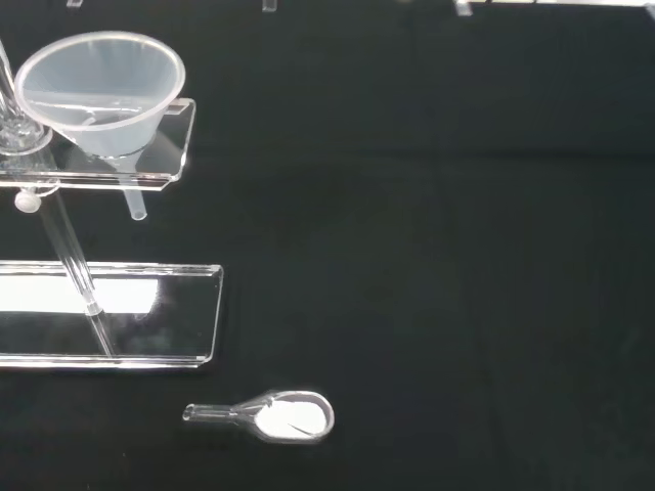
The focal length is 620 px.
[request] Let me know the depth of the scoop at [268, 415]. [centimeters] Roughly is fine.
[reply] about 45 centimeters
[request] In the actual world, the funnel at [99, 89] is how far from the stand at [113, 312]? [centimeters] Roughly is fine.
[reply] about 20 centimeters
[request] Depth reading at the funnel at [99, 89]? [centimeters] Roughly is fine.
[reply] about 38 centimeters
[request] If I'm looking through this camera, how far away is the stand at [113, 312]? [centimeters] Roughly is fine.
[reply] about 51 centimeters
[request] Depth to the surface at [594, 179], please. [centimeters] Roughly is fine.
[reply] about 65 centimeters
